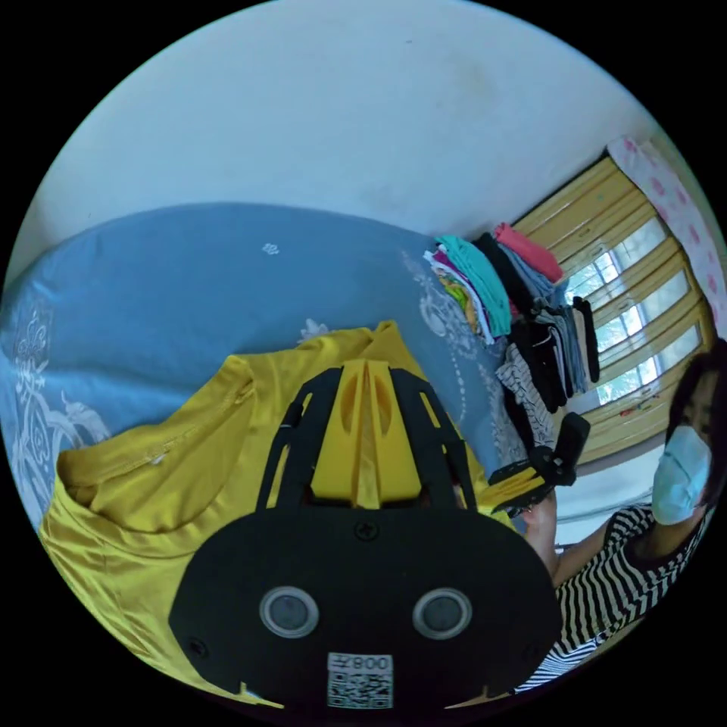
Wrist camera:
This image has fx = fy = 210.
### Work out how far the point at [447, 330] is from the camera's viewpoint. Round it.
It's roughly 0.55 m from the lens.

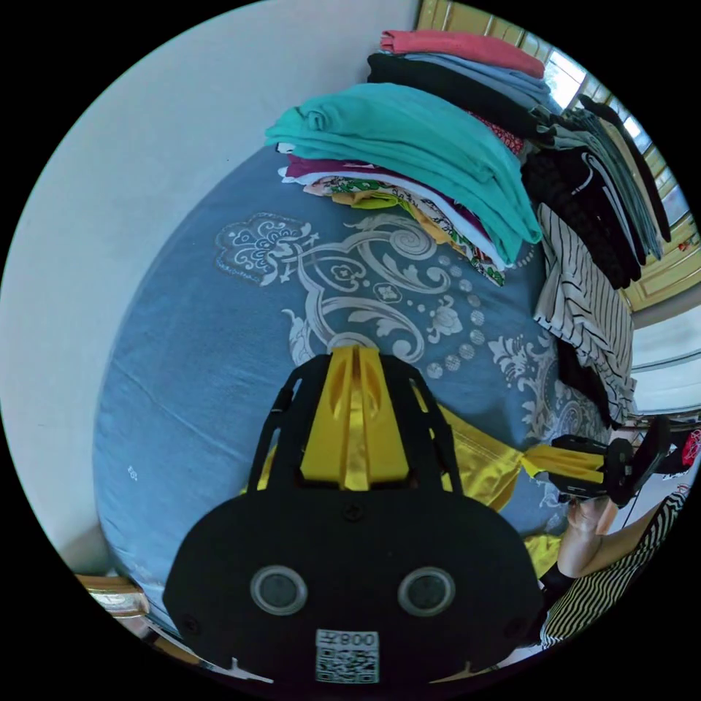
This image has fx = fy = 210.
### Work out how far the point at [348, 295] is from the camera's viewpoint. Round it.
It's roughly 0.25 m from the lens.

